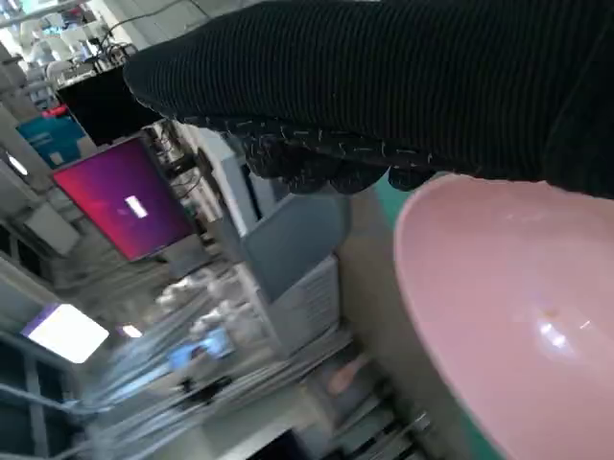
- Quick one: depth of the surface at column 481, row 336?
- around 10.9 inches
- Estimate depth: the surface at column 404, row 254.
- around 10.1 inches
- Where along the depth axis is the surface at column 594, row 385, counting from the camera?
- around 9.5 inches
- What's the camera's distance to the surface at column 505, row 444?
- around 10.1 inches
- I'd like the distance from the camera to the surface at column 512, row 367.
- around 10.6 inches
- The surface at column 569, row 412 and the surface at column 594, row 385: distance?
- around 0.9 inches
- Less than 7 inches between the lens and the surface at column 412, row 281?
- no
